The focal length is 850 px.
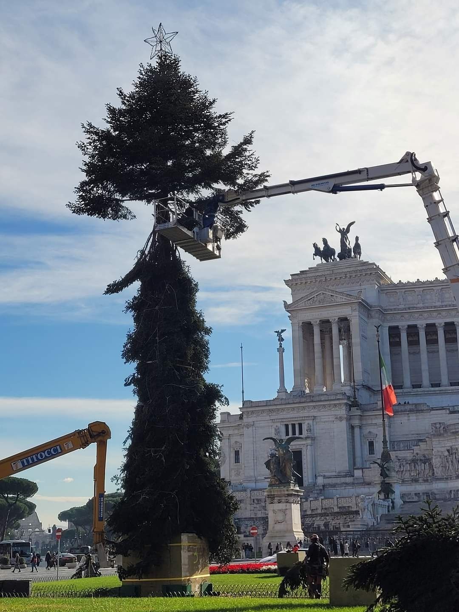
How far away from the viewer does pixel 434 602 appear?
12211 mm

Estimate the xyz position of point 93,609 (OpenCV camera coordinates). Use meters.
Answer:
(-2.99, 6.69, 18.66)

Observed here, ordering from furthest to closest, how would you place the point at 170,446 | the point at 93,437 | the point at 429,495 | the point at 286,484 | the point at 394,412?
1. the point at 394,412
2. the point at 429,495
3. the point at 286,484
4. the point at 93,437
5. the point at 170,446

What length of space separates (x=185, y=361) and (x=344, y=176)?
26.7ft

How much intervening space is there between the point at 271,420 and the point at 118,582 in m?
50.3

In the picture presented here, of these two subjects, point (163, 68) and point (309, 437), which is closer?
point (163, 68)

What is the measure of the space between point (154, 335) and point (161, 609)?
11.3 meters

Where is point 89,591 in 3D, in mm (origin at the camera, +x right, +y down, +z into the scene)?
(-4236, 8671, 25672)

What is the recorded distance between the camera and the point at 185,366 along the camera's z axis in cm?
2773

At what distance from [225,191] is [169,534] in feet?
39.0

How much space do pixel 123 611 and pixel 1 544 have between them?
196 feet

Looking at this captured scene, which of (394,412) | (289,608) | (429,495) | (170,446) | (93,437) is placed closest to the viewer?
(289,608)

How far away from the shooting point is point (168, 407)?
87.6ft

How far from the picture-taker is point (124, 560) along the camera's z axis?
2605 centimetres

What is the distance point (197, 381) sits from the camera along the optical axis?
27.4m

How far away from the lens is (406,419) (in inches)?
3036

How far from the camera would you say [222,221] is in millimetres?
30641

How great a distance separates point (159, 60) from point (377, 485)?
4125 centimetres

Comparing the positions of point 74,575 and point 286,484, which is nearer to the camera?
point 74,575

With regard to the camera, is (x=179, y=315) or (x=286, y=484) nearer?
(x=179, y=315)

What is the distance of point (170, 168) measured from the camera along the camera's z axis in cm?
2867

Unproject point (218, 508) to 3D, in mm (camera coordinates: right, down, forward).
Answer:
(-345, 6454, 26969)

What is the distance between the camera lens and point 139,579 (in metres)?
25.7
